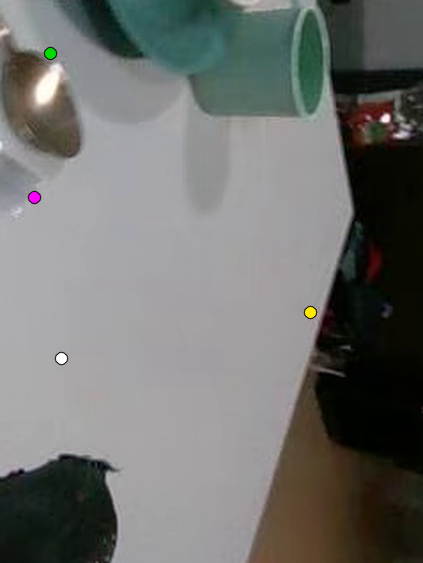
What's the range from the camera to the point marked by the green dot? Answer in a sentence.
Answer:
The range from the camera to the point marked by the green dot is 36.0 cm.
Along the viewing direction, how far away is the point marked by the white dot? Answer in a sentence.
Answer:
Measured from the camera, the point marked by the white dot is 39.9 cm away.
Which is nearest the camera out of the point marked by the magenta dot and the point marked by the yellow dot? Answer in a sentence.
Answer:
Between the point marked by the yellow dot and the point marked by the magenta dot, the nearer to the camera turns out to be the point marked by the magenta dot.
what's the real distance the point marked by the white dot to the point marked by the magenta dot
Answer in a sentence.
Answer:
The point marked by the magenta dot lies at a distance from the point marked by the white dot of about 9.3 cm.
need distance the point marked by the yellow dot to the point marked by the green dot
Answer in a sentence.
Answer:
The distance of the point marked by the yellow dot from the point marked by the green dot is about 54.8 cm.
